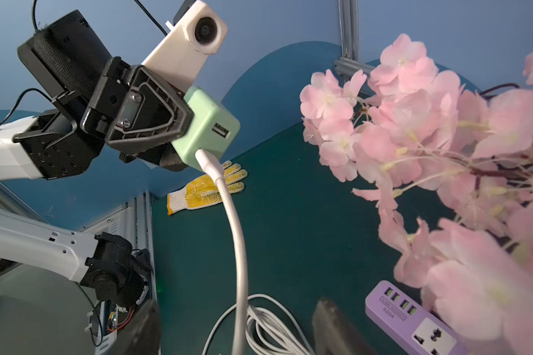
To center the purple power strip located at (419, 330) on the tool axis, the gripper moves 22.9 cm right and 22.2 cm down.
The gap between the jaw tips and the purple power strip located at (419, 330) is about 35.0 cm.
